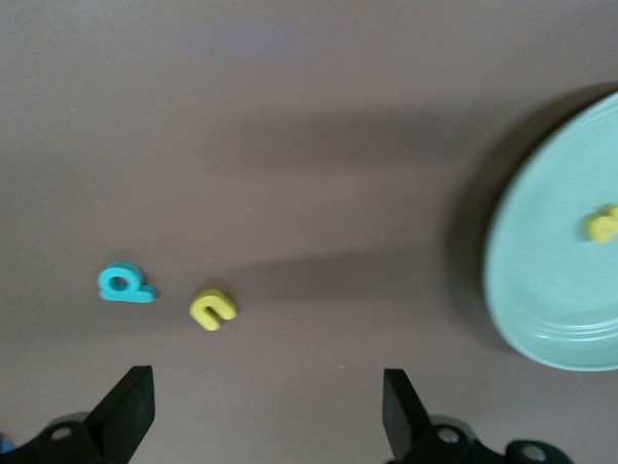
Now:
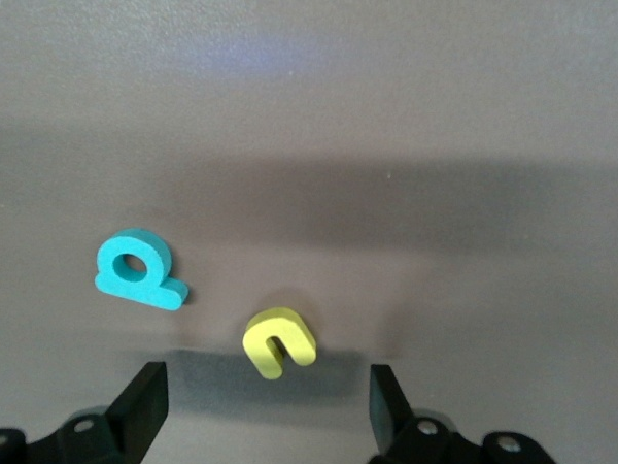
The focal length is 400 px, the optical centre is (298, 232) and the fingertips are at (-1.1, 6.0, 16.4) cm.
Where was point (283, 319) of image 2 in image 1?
[212, 296]
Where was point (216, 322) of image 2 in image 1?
[174, 303]
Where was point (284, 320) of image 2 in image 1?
[213, 296]
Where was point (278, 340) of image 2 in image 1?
[211, 308]
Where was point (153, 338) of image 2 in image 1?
[136, 321]
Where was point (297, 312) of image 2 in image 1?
[220, 290]
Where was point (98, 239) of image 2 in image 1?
[97, 269]
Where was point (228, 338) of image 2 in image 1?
[182, 312]
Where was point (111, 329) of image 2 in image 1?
[112, 320]
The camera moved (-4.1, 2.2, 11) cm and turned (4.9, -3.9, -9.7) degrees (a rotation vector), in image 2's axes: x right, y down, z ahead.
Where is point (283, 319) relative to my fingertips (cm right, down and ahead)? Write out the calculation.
Match in image 1: (212, 296)
Lens distortion: small
Without the rotation = (212, 296) rotated by (-4.9, 3.9, 9.7) degrees = (226, 317)
Parallax in x = 226 - 283 = -57 px
Pixels from centre = 226 - 298 = -72 px
Depth = (focal length * move right - pixels from centre * move ahead) / parallax = (400 * (-4.1) - (-72) * 11) / (-57) = (-1640 - (-792)) / (-57) = -848 / (-57) = 14.9 cm
Right of the camera = (x - centre x) * depth / focal length = (283 - 298) * 14.9 / 400 = -0.6 cm
Down from the camera = (y - centre y) * depth / focal length = (319 - 232) * 14.9 / 400 = 3.2 cm
From the fingertips = (right, down, depth) - fingertips = (-0.6, 3.2, 14.9) - (-1.1, 6.0, 16.4) = (0.5, -2.8, -1.5) cm
Between the fingers? no
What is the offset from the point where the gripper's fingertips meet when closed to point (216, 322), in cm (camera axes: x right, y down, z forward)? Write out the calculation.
Match in image 1: (174, 303)
Lens distortion: small
Without the rotation = (174, 303) rotated by (-4.9, 3.9, 9.7) degrees = (188, 317)
Parallax in x = 188 - 216 = -28 px
Pixels from centre = 188 - 298 = -110 px
Depth = (focal length * move right - pixels from centre * move ahead) / parallax = (400 * (-4.1) - (-110) * 11) / (-28) = (-1640 - (-1210)) / (-28) = -430 / (-28) = 15.4 cm
Right of the camera = (x - centre x) * depth / focal length = (216 - 298) * 15.4 / 400 = -3.2 cm
Down from the camera = (y - centre y) * depth / focal length = (322 - 232) * 15.4 / 400 = 3.5 cm
From the fingertips = (right, down, depth) - fingertips = (-3.2, 3.5, 15.4) - (-1.1, 6.0, 16.4) = (-2.1, -2.5, -1.0) cm
Between the fingers? no
